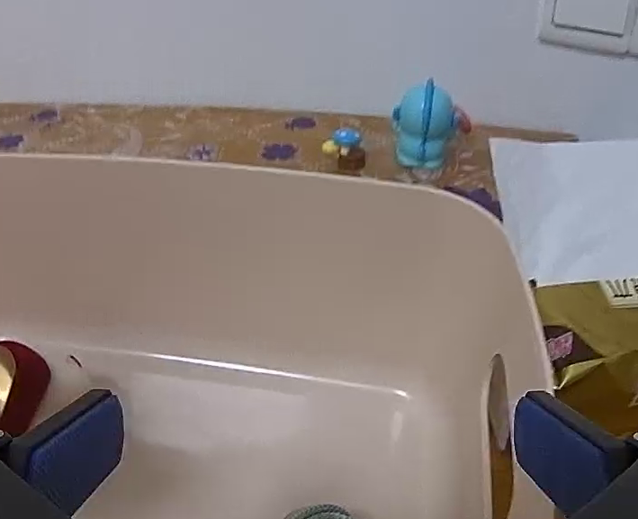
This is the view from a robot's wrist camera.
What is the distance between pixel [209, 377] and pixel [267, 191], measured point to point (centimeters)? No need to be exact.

11 cm

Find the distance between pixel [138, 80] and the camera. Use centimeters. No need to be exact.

61 cm

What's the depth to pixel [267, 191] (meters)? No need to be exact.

0.29 m

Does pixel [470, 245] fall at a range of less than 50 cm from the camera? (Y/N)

Y

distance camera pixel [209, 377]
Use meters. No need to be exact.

0.34 m

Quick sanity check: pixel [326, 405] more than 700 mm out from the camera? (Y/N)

N

